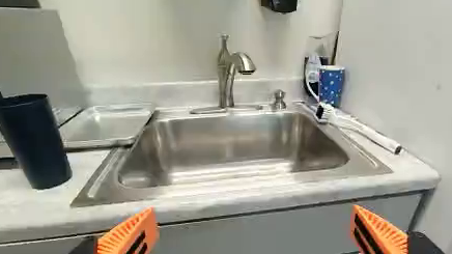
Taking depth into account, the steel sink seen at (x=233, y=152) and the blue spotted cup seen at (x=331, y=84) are 15.2 inches apart.
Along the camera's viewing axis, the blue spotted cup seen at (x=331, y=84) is 30.6 inches out.
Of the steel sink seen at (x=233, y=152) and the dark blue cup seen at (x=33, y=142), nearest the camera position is the dark blue cup.
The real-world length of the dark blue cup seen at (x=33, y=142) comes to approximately 6.9 inches.
